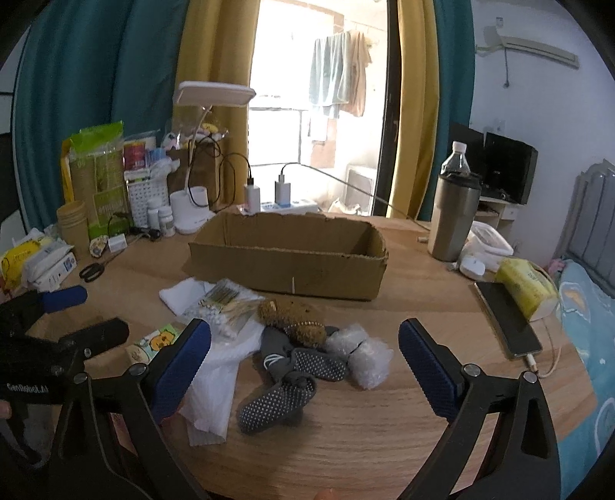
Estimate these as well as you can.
[INFO] the brown plush width estimate: 3.7 centimetres.
[INFO] line length the white cloth at pixel column 208, row 401 to the brown plush at pixel column 283, row 313: 11.4 centimetres.
[INFO] the brown plush longest dimension: 7.4 centimetres.
